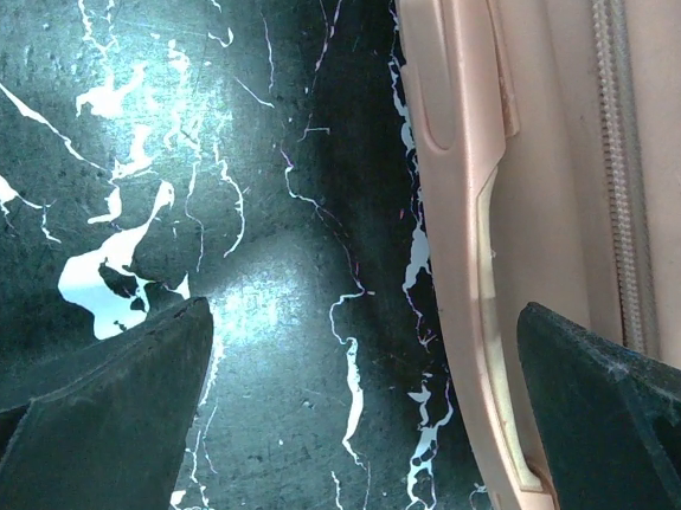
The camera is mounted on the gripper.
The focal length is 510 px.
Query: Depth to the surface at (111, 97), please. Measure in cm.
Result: Approx. 16 cm.
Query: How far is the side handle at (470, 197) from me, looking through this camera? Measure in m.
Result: Approx. 0.14 m.
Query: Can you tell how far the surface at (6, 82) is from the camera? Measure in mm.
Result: Approx. 150 mm.
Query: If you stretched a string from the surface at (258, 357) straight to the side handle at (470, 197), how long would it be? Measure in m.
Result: Approx. 0.11 m.
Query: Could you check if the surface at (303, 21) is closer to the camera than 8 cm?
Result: No.
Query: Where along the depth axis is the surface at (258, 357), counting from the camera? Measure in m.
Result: Approx. 0.20 m.
